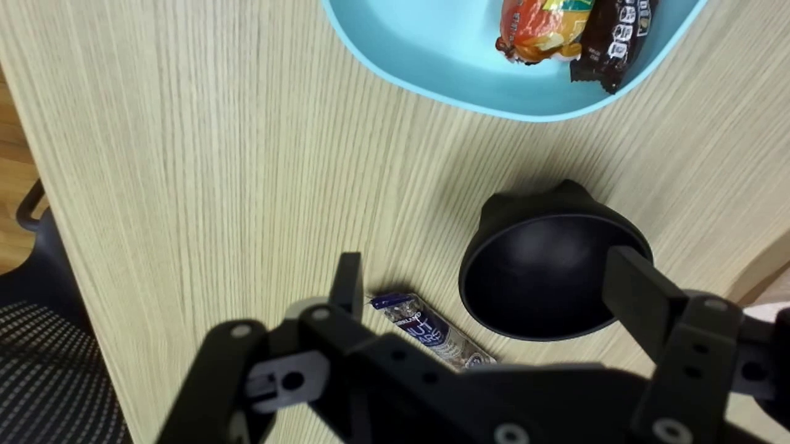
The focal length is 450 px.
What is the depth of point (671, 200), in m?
0.323
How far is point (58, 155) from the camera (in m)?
0.323
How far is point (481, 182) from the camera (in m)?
0.322
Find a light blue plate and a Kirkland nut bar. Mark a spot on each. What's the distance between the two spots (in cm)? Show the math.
Light blue plate: pixel (421, 41), depth ~ 26.0 cm
Kirkland nut bar: pixel (618, 23), depth ~ 21.9 cm
Difference across the image ~ 9.4 cm
Depth difference = 26.0 - 21.9 = 4.1 cm
Total distance = sqrt(difference across the image**2 + depth difference**2) = sqrt(9.4**2 + 4.1**2) = 10.3 cm
